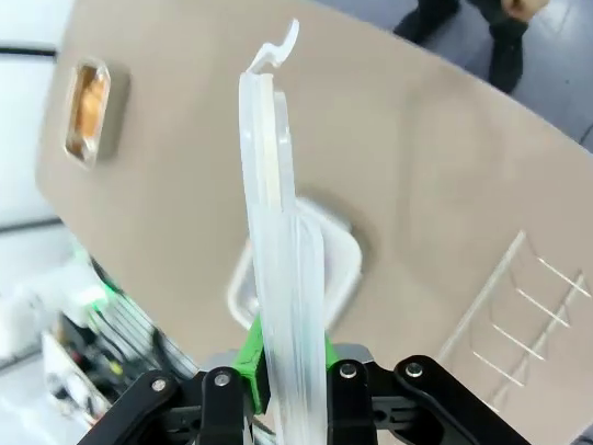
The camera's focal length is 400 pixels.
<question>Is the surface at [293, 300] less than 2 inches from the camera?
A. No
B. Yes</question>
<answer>A.</answer>
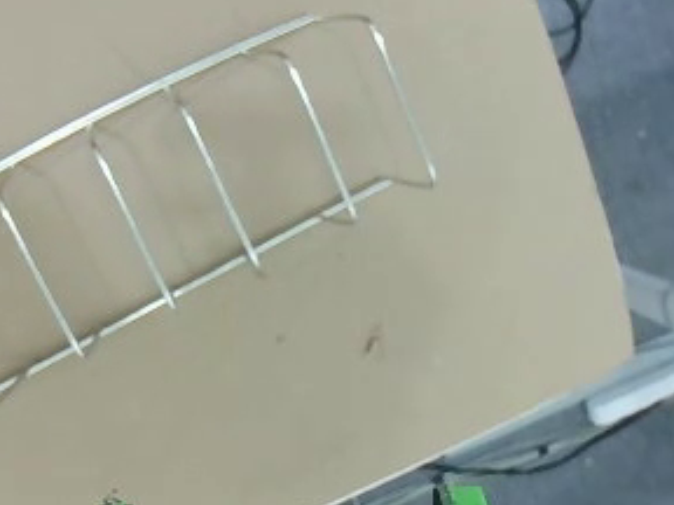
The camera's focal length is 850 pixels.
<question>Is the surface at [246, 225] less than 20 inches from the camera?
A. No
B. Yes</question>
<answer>B.</answer>
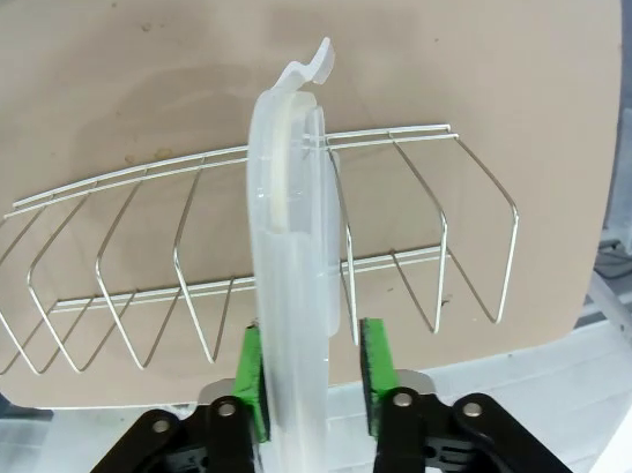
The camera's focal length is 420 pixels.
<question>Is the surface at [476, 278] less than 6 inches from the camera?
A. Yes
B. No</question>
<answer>B.</answer>
